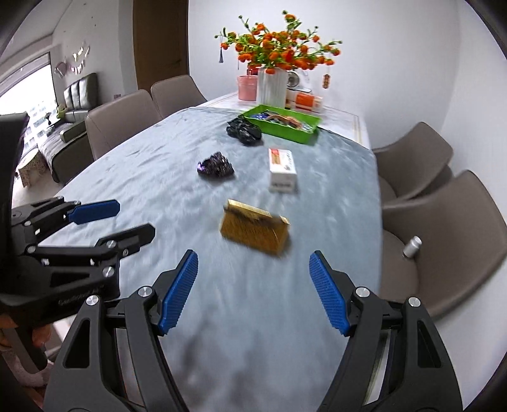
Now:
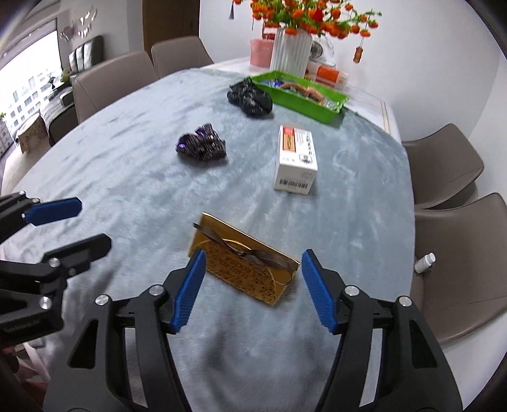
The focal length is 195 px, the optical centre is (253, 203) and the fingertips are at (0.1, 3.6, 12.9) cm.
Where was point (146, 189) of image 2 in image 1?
[180, 198]
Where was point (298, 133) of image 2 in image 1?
[281, 152]
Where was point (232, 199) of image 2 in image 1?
[242, 198]
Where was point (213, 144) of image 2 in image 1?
[225, 165]
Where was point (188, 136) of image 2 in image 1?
[209, 160]
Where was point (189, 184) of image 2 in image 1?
[211, 192]
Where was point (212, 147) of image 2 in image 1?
[224, 167]
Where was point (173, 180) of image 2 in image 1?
[199, 190]
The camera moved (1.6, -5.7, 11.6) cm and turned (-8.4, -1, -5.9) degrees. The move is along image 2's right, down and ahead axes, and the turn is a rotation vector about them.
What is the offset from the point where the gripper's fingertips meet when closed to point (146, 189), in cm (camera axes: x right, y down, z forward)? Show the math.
Match in image 1: (180, 198)
Lens distortion: too large to triangulate
Depth ≈ 23.5 cm
Right of the camera ≈ -14.3 cm
Down from the camera ≈ -1.9 cm
Offset = (right, down, depth) − fingertips = (-14.3, -1.9, 23.5) − (0.1, 3.6, 12.9) = (-14.4, -5.5, 10.6) cm
Between the fingers? no
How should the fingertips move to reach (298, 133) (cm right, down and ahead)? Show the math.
Match in image 1: (281, 152)
Lens distortion: too large to triangulate
Depth ≈ 26.1 cm
Right of the camera ≈ 6.5 cm
Down from the camera ≈ -10.0 cm
Offset = (right, down, depth) − fingertips = (6.5, -10.0, 26.1) − (0.1, 3.6, 12.9) = (6.4, -13.6, 13.2) cm
Between the fingers? no
